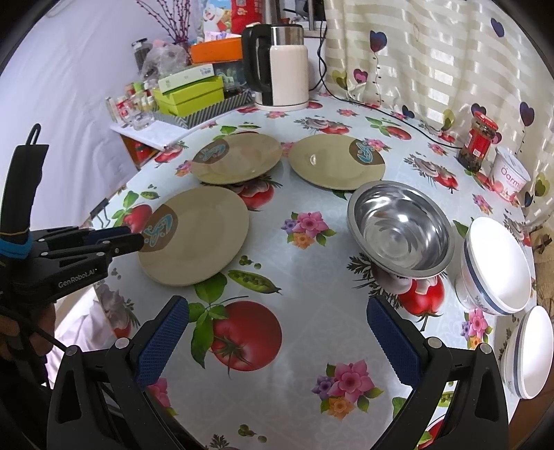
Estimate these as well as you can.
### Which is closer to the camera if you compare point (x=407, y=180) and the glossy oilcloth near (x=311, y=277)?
The nearer one is the glossy oilcloth near (x=311, y=277).

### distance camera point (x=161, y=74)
Estimated at 570 millimeters.

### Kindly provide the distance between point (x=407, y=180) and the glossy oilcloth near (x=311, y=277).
It's about 232 millimeters.

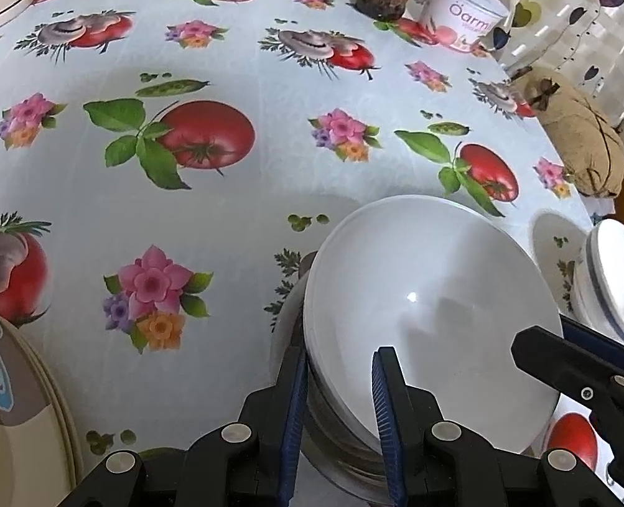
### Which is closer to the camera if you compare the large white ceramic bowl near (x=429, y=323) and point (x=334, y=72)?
The nearer one is the large white ceramic bowl near (x=429, y=323).

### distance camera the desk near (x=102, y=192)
Estimated at 204 millimeters.

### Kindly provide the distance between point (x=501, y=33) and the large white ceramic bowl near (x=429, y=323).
It's about 560 millimeters.

